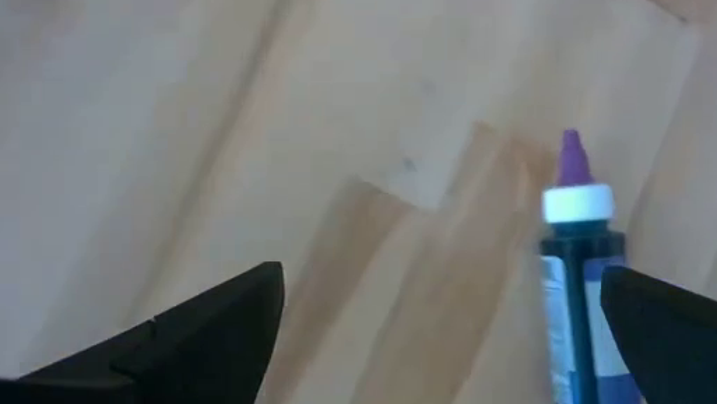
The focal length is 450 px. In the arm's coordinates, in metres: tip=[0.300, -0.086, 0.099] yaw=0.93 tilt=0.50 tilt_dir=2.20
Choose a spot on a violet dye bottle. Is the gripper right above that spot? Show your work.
Violet dye bottle: pixel (593, 383)
Where the gripper would land: (394, 273)
Offset right in the image ≈ 0.073 m
Offset up in the image ≈ -0.041 m
Image right, in the arm's axes = (cos(yaw), sin(yaw)) = (cos(0.93), sin(0.93)) = (0.598, 0.802)
Image up, in the arm's axes = (-sin(yaw), cos(yaw)) = (-0.802, 0.598)
Move = offset right × image right + offset up × image up = 0.073 × (0.598, 0.802) + (-0.041) × (-0.802, 0.598) = (0.077, 0.034) m
Goal = tip + move = (0.300, -0.086) + (0.077, 0.034) = (0.377, -0.052) m
Distance to move = √(0.077² + 0.034²) = 0.084 m
Lined up (within 0.02 m)? 0.084 ≥ 0.02, so no
